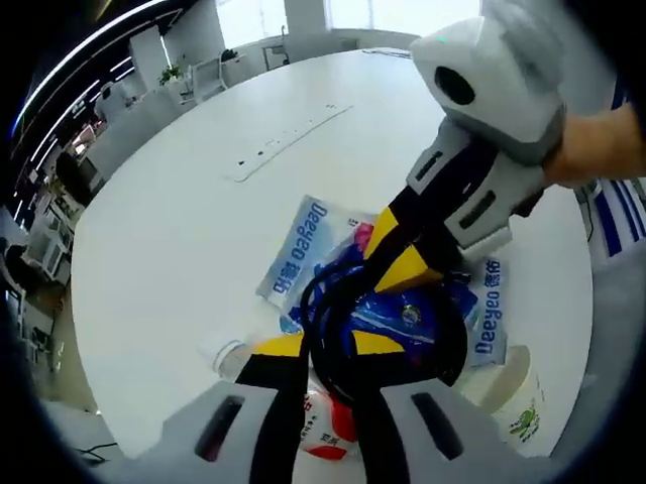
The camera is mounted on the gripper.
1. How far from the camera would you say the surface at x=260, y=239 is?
21 cm.
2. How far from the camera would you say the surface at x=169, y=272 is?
20 cm.
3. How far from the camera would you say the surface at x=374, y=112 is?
36 cm.
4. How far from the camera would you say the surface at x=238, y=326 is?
16 cm.
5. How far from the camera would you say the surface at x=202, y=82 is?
140 cm.
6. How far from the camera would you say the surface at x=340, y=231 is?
19 cm.
